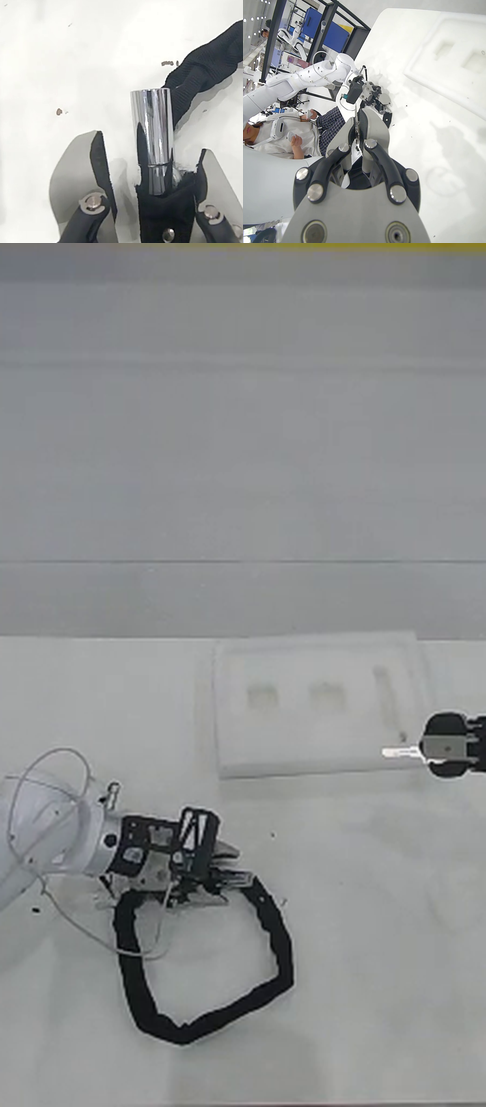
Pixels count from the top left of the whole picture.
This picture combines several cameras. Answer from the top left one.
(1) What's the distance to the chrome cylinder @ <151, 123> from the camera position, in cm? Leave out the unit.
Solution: 11
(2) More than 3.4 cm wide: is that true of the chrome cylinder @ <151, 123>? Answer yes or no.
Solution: no
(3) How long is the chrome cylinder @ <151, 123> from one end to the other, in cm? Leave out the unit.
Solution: 5
